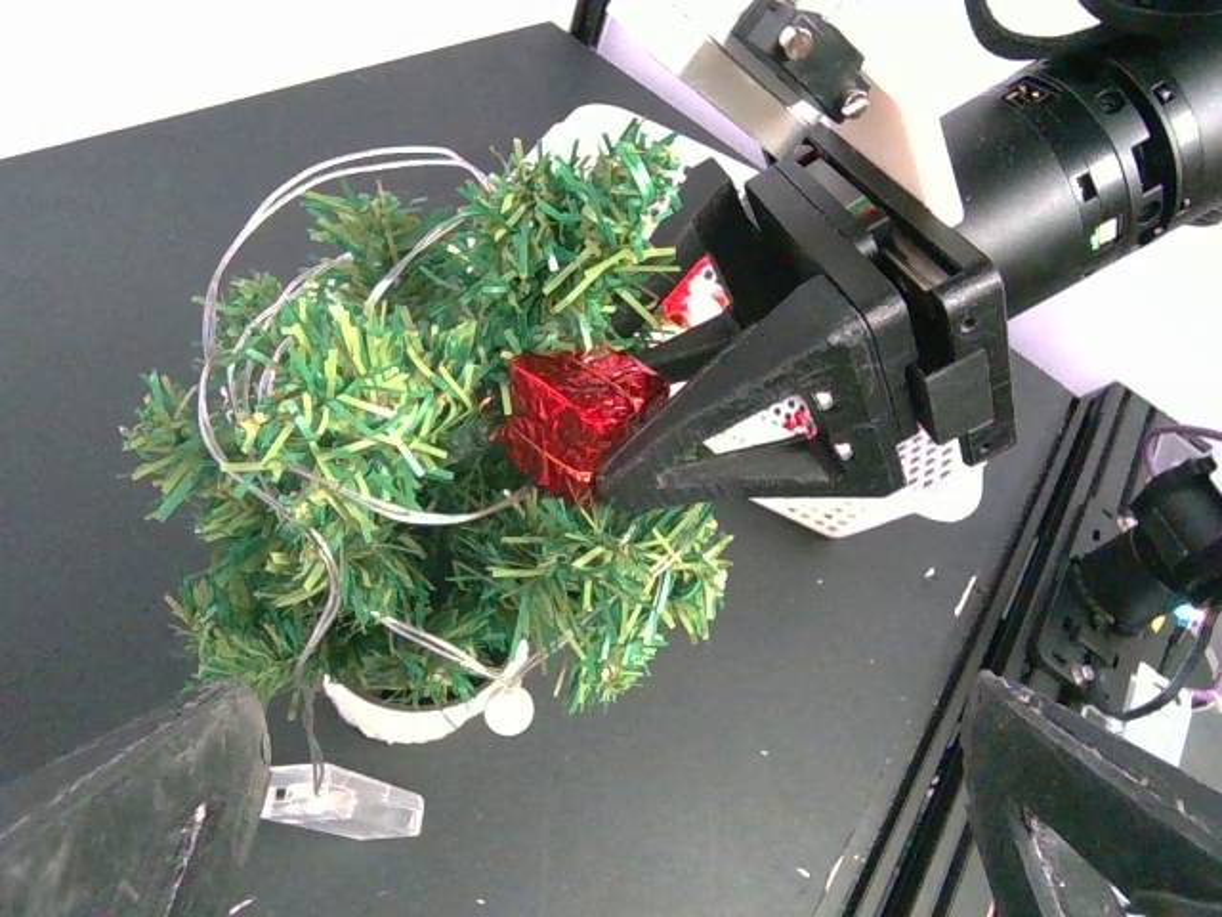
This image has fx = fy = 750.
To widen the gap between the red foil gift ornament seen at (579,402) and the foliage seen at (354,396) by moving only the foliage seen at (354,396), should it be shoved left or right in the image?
left

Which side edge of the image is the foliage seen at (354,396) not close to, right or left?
right

